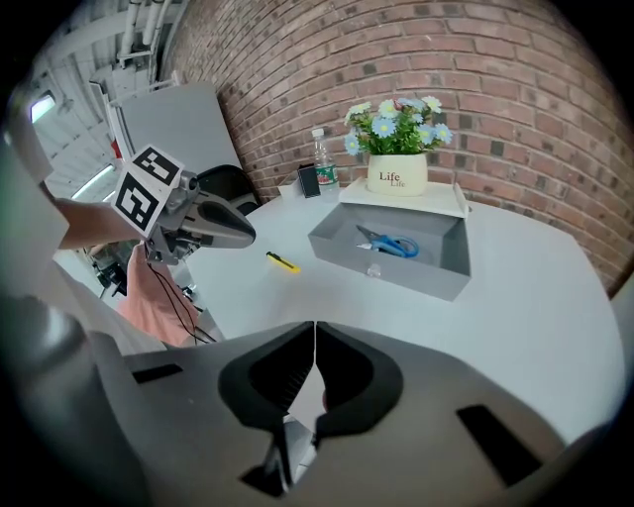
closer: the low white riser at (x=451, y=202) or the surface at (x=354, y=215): The low white riser at (x=451, y=202)
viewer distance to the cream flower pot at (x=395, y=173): 0.25 m
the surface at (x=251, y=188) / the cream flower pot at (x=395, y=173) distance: 0.82 m
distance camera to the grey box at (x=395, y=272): 0.20 m
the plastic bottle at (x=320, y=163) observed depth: 0.42 m
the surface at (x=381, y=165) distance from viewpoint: 0.26 m
